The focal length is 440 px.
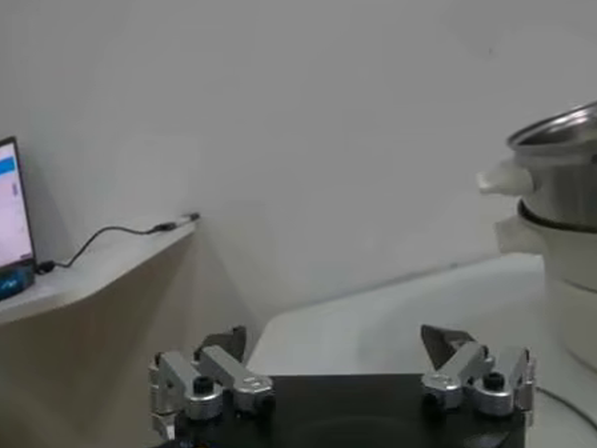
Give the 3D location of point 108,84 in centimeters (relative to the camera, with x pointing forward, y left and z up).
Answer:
(76.3, 32.6, 23.9)

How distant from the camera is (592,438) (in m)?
0.325

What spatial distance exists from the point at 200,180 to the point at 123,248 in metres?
0.175

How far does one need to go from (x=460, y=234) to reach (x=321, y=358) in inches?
12.76

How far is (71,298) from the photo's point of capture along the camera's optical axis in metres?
0.487

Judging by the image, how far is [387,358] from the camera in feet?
1.763

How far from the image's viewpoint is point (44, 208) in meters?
0.838

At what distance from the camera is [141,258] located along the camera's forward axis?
2.010 feet

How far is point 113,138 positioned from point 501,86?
2.143 ft

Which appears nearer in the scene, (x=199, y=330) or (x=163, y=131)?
(x=163, y=131)

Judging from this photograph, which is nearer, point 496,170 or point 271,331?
point 496,170

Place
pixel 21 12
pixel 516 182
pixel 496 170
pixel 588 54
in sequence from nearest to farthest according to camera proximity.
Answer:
1. pixel 516 182
2. pixel 496 170
3. pixel 588 54
4. pixel 21 12

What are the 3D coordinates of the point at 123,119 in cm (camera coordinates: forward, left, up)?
(77.3, 30.5, 18.2)

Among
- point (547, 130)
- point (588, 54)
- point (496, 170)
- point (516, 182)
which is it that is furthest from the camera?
point (588, 54)

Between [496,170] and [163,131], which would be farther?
[163,131]

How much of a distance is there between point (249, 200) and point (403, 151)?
0.899ft

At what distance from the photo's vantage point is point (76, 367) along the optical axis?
90.9 centimetres

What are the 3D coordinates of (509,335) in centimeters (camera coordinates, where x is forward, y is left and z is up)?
(49.4, -24.4, -12.8)

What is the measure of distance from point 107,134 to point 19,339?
482 mm

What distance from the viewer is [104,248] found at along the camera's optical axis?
2.507ft

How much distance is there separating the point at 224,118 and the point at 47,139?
33.7cm

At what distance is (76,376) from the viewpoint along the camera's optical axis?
0.914 metres

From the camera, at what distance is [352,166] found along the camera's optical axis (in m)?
0.731
